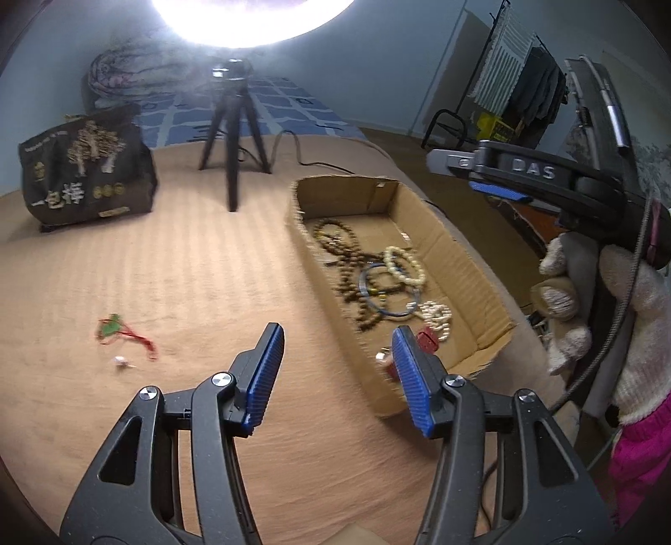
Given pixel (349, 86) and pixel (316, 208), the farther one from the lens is pixel (349, 86).
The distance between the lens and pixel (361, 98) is one hundred fifty-seven centimetres.
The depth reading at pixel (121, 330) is eighteen centimetres.
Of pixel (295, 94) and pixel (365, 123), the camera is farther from pixel (365, 123).
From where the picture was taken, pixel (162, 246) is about twenty-five centimetres away.
